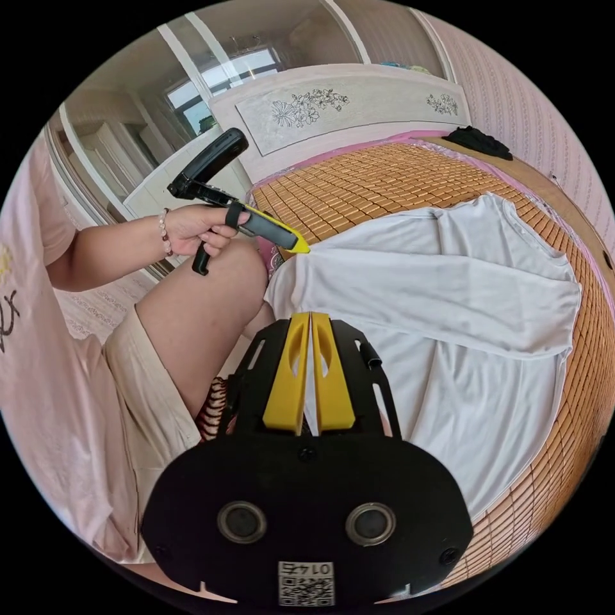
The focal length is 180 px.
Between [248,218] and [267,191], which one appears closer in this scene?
[248,218]

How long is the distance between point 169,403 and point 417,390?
337 millimetres

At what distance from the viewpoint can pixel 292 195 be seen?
567 millimetres

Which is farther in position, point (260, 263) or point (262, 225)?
point (260, 263)

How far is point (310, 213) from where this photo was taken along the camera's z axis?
454 mm

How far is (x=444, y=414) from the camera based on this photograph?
0.16m

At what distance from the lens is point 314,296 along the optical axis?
299 millimetres

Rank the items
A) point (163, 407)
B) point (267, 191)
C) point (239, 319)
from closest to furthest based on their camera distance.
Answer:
point (163, 407), point (239, 319), point (267, 191)

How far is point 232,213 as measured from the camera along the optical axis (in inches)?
7.60

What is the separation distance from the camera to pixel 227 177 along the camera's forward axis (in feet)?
2.96

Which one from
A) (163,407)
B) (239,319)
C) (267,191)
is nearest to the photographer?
(163,407)

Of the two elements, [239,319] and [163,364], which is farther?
[239,319]

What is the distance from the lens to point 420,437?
0.15 m

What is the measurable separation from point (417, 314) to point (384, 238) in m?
0.17

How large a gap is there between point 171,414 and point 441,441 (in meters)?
0.36

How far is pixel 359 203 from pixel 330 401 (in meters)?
0.49

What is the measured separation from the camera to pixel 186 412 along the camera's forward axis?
0.701ft

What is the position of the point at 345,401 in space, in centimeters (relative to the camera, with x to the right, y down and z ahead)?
(1.5, 3.4, 6.4)

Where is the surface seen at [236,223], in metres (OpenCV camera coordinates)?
(-0.092, -0.114, 0.203)

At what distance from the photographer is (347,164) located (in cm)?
61.4

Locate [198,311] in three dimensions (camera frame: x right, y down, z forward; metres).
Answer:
(-0.185, -0.003, 0.271)

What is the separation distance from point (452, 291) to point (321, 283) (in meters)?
0.22

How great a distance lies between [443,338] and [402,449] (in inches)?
8.68
